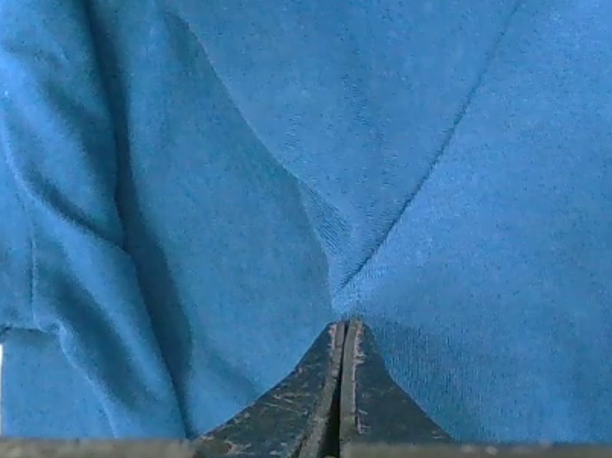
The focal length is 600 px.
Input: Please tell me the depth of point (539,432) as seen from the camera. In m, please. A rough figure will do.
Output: ~0.17 meters
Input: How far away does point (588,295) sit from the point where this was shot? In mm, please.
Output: ~164 millimeters
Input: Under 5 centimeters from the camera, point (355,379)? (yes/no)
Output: no
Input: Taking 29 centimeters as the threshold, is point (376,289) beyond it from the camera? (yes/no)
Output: no
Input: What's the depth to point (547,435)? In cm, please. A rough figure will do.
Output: ~17 centimeters
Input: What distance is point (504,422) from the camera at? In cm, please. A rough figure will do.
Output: ~17 centimeters
